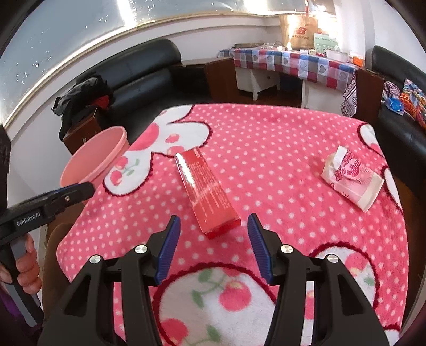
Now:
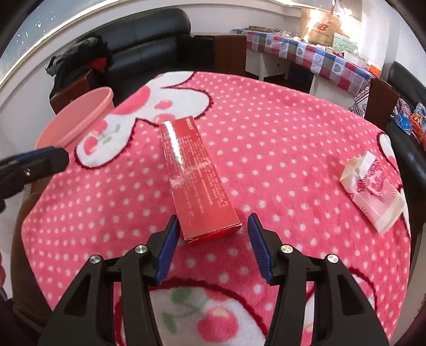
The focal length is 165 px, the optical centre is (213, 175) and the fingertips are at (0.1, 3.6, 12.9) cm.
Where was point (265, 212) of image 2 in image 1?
[260, 209]
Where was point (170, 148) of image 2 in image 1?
[184, 173]
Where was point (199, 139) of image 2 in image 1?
[205, 163]
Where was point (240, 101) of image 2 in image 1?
[233, 126]
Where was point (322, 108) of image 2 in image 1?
[303, 117]
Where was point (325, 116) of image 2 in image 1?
[306, 124]
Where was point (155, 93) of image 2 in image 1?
[163, 129]
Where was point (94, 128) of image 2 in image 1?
[116, 164]
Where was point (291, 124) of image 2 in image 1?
[277, 138]
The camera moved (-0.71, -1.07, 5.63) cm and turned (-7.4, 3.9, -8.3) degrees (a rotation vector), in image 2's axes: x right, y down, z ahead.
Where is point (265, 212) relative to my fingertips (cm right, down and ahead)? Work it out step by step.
In image 1: (260, 209)
Lens distortion: small
With the camera's turn undone = (260, 209) rotated by (7.4, -3.9, 8.3) degrees = (244, 192)
Disparity in x = 244 - 265 = -21 px
Pixels from centre = 244 - 213 = 31 px
Depth = (focal length × move right - pixels from centre × move ahead) / disparity = (165 × (-0.71) - 31 × 5.63) / (-21) = (-117.15 - 174.53) / (-21) = -291.68 / (-21) = 13.9 cm
Right of the camera ≈ 4.6 cm
Down from the camera ≈ 3.3 cm
Offset = (right, down, depth) - fingertips = (4.6, 3.3, 13.9) - (0.1, 3.6, 12.9) = (4.5, -0.3, 1.0) cm
Between the fingers? maybe
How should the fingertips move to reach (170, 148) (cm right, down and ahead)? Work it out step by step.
In image 1: (184, 173)
Lens distortion: small
With the camera's turn undone = (184, 173) rotated by (7.4, -3.9, 8.3) degrees = (174, 146)
Disparity in x = 174 - 170 = 4 px, too small to triangulate
Depth by eye ≈ 15.2 cm
Right of the camera ≈ -4.2 cm
Down from the camera ≈ -2.6 cm
Offset = (right, down, depth) - fingertips = (-4.2, -2.6, 15.2) - (0.1, 3.6, 12.9) = (-4.3, -6.2, 2.3) cm
Between the fingers? no
